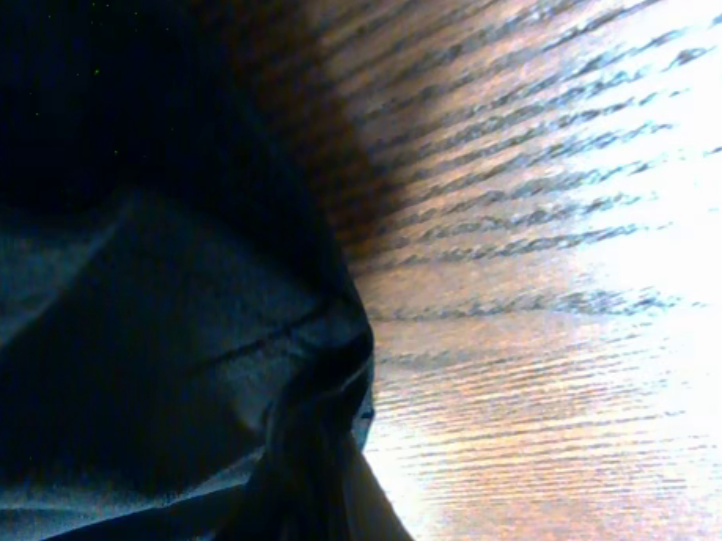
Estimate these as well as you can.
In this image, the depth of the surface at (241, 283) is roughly 7.4 cm.
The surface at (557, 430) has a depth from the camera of 9.1 cm.
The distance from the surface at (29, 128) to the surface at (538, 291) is 7.1 cm.
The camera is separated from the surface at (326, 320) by 7.7 cm.
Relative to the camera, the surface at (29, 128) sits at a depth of 6.1 cm.
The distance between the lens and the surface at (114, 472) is 9.8 cm.
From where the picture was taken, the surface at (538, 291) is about 7.3 cm away.
